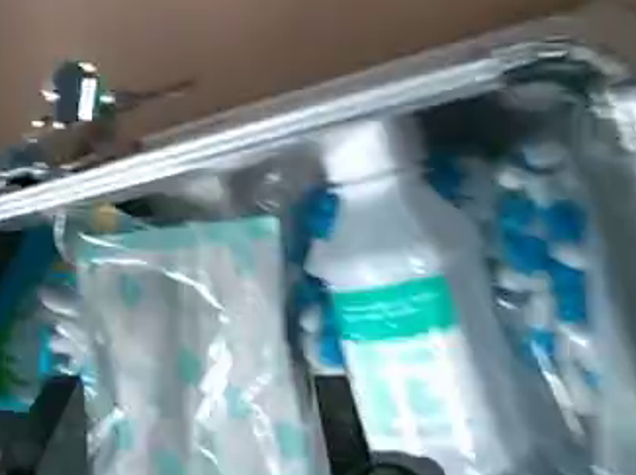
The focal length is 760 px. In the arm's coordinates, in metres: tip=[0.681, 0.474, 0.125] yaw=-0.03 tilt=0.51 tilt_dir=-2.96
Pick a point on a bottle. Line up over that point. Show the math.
Bottle: pixel (392, 323)
Spot straight below the gripper: (323, 292)
Error right in the image ≈ 0.021 m
Error up in the image ≈ -0.002 m
Image right, in the arm's axes = (cos(yaw), sin(yaw)) = (cos(-0.03), sin(-0.03)) = (1.000, -0.030)
Image up, in the arm's axes = (-sin(yaw), cos(yaw)) = (0.030, 1.000)
Move = error right × image right + error up × image up = 0.021 × (1.000, -0.030) + (-0.002) × (0.030, 1.000) = (0.021, -0.003) m
New position = tip + move = (0.681, 0.474) + (0.021, -0.003) = (0.702, 0.471) m
Length of the move = √(0.021² + (-0.003)²) = 0.021 m
Lined up to begin with (within 0.02 m)? 0.021 ≥ 0.02, so no
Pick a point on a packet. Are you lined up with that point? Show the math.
Packet: pixel (182, 389)
Spot straight below the gripper: (323, 292)
Error right in the image ≈ -0.041 m
Error up in the image ≈ -0.036 m
Image right, in the arm's axes = (cos(yaw), sin(yaw)) = (cos(-0.03), sin(-0.03)) = (1.000, -0.030)
Image up, in the arm's axes = (-sin(yaw), cos(yaw)) = (0.030, 1.000)
Move = error right × image right + error up × image up = -0.041 × (1.000, -0.030) + (-0.036) × (0.030, 1.000) = (-0.042, -0.035) m
New position = tip + move = (0.681, 0.474) + (-0.042, -0.035) = (0.639, 0.439) m
Length of the move = √((-0.042)² + (-0.035)²) = 0.055 m
Lined up (within 0.02 m)? 0.055 ≥ 0.02, so no
